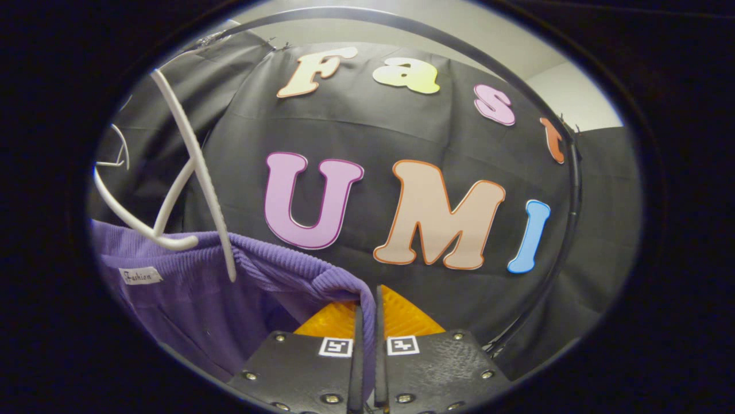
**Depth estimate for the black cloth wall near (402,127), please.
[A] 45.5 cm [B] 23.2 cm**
A

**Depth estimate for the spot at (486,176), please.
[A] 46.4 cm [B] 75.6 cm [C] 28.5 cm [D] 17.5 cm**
A

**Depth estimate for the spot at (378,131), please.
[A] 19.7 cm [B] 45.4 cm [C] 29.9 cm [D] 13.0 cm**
B

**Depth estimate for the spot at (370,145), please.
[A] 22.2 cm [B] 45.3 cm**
B

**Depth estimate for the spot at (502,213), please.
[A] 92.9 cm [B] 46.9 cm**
B

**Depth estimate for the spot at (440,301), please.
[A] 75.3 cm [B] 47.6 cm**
B

